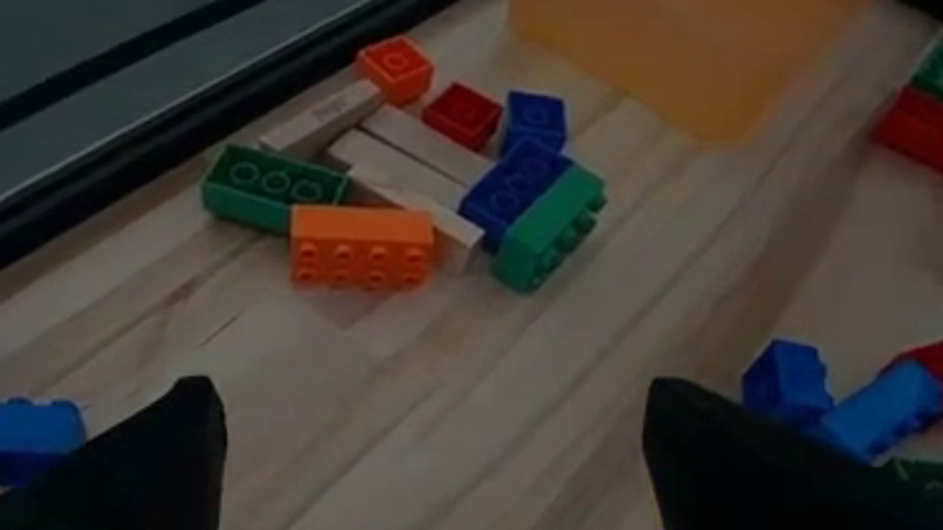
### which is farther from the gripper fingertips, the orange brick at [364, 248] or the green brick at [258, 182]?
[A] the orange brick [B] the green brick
[B] the green brick

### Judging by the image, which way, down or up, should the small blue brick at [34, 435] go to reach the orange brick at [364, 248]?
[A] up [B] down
[A] up

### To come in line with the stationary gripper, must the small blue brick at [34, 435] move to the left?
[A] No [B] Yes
[A] No

